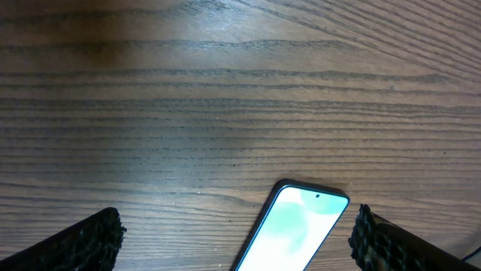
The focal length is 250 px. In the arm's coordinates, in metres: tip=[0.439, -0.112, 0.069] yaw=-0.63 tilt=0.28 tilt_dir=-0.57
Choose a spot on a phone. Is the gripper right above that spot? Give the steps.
Phone: pixel (304, 207)
Going straight down, the gripper lands at: (208, 139)
Gap right in the image ≈ 0.077 m
Gap up in the image ≈ -0.068 m
Image right, in the arm's axes = (cos(yaw), sin(yaw)) = (cos(-0.63), sin(-0.63)) = (0.808, -0.589)
Image up, in the arm's axes = (-sin(yaw), cos(yaw)) = (0.589, 0.808)
Move = gap right × image right + gap up × image up = 0.077 × (0.808, -0.589) + (-0.068) × (0.589, 0.808) = (0.022, -0.100) m
Target = tip + move = (0.439, -0.112) + (0.022, -0.100) = (0.461, -0.212) m
Distance to move = √(0.022² + (-0.100)²) = 0.102 m
Lined up (within 0.02 m)? 0.102 ≥ 0.02, so no
